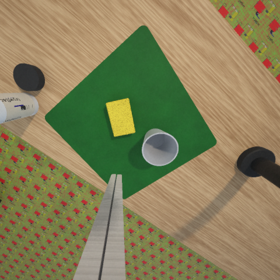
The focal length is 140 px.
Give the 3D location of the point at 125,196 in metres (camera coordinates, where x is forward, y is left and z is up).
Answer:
(0.465, 0.052, -0.187)

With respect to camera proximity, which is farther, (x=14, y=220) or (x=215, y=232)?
(x=14, y=220)

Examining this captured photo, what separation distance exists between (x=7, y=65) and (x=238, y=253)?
0.978 metres

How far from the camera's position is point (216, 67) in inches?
13.77

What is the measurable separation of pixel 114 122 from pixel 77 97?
0.117 metres

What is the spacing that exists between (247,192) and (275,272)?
45.6cm

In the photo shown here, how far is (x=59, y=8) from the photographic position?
0.943ft

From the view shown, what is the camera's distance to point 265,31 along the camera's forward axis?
103.5cm

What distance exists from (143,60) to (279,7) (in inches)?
50.67

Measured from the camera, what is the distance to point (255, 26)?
1020 millimetres

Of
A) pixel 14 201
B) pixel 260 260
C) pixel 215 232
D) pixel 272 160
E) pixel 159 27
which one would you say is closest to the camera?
pixel 159 27

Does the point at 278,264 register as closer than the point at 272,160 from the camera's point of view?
No

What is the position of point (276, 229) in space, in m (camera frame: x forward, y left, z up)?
(0.544, -0.476, -0.316)

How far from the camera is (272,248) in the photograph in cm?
57.8

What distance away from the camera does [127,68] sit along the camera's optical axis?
13.26 inches

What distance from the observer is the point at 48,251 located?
1692 millimetres

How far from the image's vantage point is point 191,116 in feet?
1.266

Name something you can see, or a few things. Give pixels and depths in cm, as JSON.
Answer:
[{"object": "sponge", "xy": [121, 117], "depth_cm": 34.6}, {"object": "cup", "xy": [159, 148], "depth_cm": 40.0}, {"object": "cap", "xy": [28, 77], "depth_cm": 30.5}]
